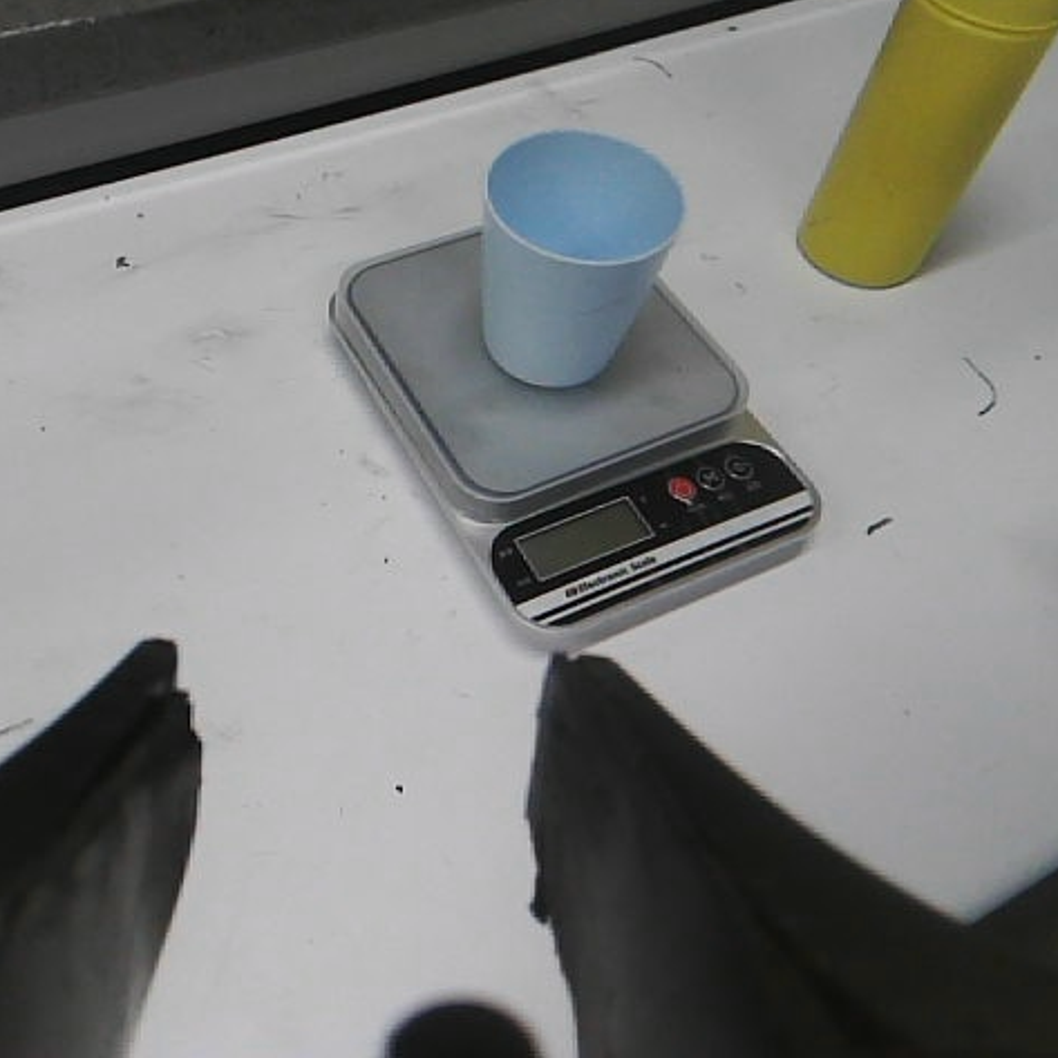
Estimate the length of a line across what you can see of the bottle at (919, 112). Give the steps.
Real size ≈ 6.0 cm
Opposite edges: (865, 85), (989, 147)
Apparent size = √((989 − 865)² + (147 − 85)²) = 139 px
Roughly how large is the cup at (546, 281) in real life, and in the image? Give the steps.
Real size ≈ 10.0 cm
Opposite edges: (506, 370), (612, 136)
Apparent size = √((612 − 506)² + (370 − 136)²) = 257 px
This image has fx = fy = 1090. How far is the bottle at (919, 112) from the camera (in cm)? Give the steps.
Depth = focal length × real size / apparent size = 1090 × 6.0 / 139 = 47.1 cm
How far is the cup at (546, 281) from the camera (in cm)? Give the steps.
Depth = focal length × real size / apparent size = 1090 × 10.0 / 257 = 42.4 cm
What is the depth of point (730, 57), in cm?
68.7
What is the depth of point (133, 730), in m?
0.097
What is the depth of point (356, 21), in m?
0.573
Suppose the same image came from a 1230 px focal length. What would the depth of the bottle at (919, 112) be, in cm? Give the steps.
Depth = focal length × real size / apparent size = 1230 × 6.0 / 139 = 53.1 cm
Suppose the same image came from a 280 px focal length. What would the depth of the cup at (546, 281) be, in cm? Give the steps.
Depth = focal length × real size / apparent size = 280 × 10.0 / 257 = 10.9 cm
